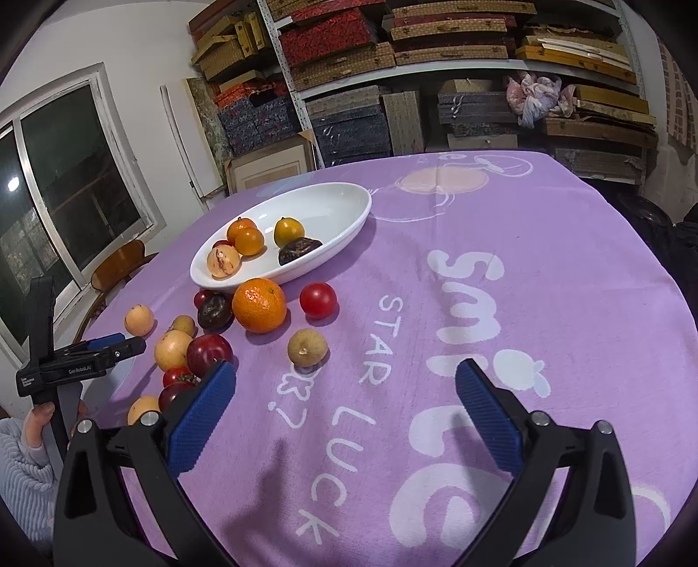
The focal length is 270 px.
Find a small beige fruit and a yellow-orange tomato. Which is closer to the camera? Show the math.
Small beige fruit: at (306, 345), depth ≈ 18.1 cm
Yellow-orange tomato: at (251, 239), depth ≈ 32.7 cm
Compare the depths: 18.1 < 32.7
Answer: small beige fruit
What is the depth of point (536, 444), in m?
0.051
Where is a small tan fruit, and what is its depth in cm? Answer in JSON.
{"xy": [183, 323], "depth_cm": 24.8}
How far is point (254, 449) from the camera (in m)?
0.148
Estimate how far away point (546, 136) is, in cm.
81.5
